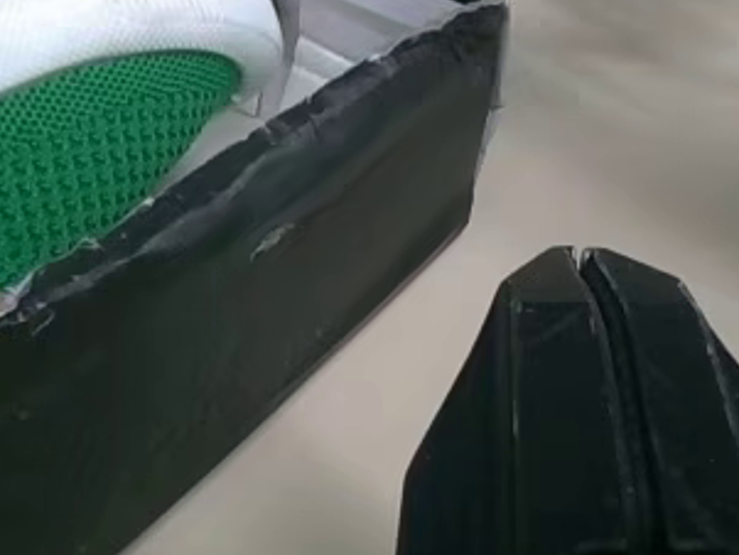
Distance from camera to the spot at pixel (649, 35): does it exceed 40 cm?
A) Yes
B) No
B) No
Distance of the spot at pixel (521, 327) relative to the spot at pixel (150, 178)?
A) 30 cm
B) 14 cm
B) 14 cm
what is distance of the spot at pixel (305, 47) to the camera
A) 14 cm
B) 26 cm
B) 26 cm
Q: distance between the spot at pixel (123, 241) and the spot at pixel (305, 47)?
A) 9 cm
B) 13 cm
B) 13 cm
From the camera's viewpoint, is the spot at pixel (519, 187) closer in than the spot at pixel (123, 241)?
A) No
B) Yes
A) No
What depth does the camera see the spot at pixel (150, 178) at?
A) 30 cm
B) 20 cm
C) 14 cm
B) 20 cm
